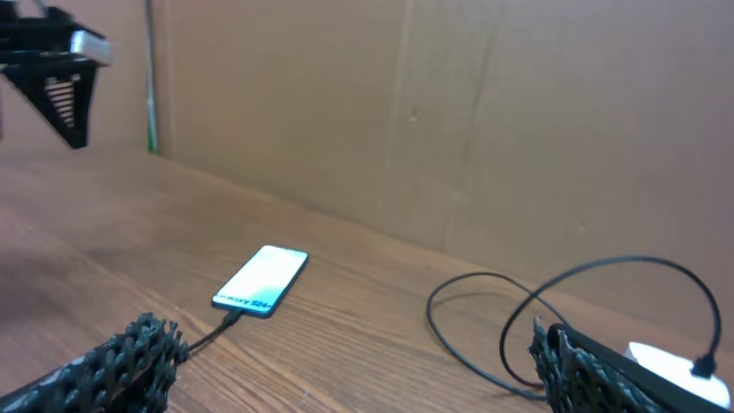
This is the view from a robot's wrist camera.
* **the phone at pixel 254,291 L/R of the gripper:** Left
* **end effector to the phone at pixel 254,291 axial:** 30 cm
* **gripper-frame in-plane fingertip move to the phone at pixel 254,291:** Left 14 cm, then down 22 cm
